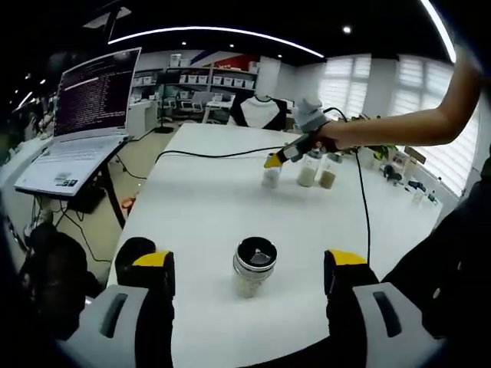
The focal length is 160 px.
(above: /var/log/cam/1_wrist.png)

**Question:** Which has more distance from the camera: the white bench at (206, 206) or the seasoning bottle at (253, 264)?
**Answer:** The white bench

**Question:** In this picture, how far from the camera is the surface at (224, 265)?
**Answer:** 0.223 metres

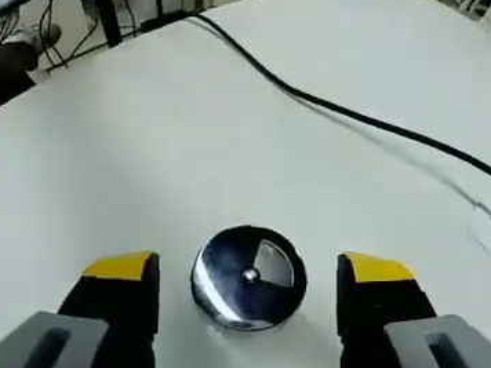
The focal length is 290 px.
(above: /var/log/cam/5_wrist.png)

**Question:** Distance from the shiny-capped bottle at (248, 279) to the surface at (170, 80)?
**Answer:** 0.258 metres

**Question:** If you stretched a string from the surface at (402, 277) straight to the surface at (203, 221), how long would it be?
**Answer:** 0.150 metres

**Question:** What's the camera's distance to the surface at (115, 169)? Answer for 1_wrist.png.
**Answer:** 1.616 metres

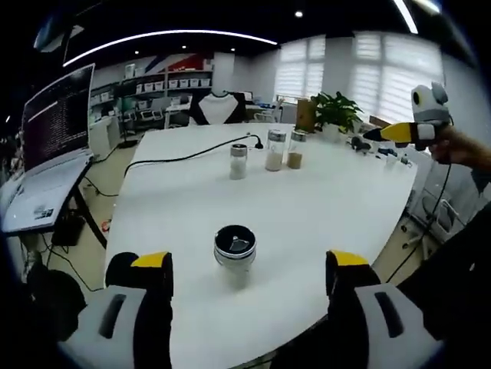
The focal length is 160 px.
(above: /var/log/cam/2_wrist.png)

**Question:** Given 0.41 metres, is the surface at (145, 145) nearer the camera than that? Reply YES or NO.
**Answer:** NO

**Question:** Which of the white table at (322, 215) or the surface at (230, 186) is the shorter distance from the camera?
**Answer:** The white table at (322, 215)

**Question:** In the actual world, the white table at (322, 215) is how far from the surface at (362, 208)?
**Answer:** 0.149 metres

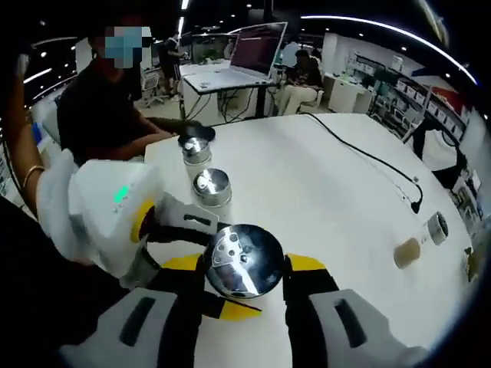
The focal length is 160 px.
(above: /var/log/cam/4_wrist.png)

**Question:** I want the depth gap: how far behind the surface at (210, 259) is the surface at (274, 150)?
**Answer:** 0.288 metres

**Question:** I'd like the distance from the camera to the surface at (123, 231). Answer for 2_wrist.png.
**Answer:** 0.233 metres

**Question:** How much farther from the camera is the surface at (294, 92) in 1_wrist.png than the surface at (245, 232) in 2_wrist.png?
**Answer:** 4.788 metres

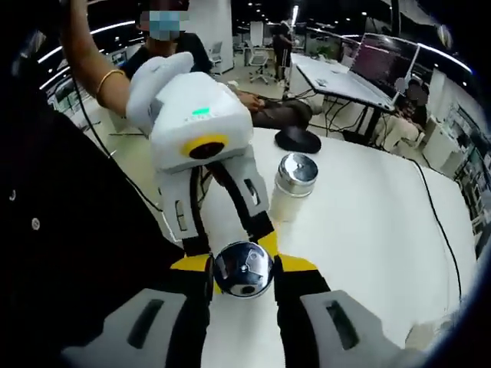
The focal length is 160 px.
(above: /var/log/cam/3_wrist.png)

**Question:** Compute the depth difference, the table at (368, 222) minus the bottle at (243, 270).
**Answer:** 0.103 metres

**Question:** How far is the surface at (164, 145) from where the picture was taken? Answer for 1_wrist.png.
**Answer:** 2.531 metres

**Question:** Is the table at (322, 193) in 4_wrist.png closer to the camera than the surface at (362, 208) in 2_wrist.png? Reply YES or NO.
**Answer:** YES

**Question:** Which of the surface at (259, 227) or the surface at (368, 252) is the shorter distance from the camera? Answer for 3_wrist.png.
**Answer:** The surface at (259, 227)

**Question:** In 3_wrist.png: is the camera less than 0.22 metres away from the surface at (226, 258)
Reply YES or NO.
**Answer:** YES

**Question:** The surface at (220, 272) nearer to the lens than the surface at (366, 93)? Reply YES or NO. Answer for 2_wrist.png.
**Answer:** YES

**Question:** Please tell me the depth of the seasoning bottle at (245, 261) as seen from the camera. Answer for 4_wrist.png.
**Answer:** 0.094 metres

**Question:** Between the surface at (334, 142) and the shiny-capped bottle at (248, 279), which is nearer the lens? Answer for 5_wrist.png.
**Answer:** The shiny-capped bottle at (248, 279)

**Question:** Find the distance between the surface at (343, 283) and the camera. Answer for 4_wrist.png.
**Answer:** 0.171 metres

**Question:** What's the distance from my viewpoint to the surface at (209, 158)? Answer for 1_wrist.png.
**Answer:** 0.554 metres

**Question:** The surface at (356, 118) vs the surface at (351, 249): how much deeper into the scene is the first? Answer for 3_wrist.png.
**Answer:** 1.239 metres

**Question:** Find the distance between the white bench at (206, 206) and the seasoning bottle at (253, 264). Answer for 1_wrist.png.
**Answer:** 0.218 metres

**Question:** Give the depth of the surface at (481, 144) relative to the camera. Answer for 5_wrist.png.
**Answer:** 0.258 metres

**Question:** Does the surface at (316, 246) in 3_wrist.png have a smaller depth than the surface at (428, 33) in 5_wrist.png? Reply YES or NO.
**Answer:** YES

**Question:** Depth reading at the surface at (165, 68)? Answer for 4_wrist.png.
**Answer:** 2.473 metres

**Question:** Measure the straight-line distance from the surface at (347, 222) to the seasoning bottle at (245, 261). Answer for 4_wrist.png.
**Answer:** 0.244 metres

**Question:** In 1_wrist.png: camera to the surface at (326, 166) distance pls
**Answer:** 0.489 metres

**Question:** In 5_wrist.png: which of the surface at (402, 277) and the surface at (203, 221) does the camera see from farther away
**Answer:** The surface at (203, 221)

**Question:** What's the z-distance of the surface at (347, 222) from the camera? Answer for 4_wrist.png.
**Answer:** 0.246 metres

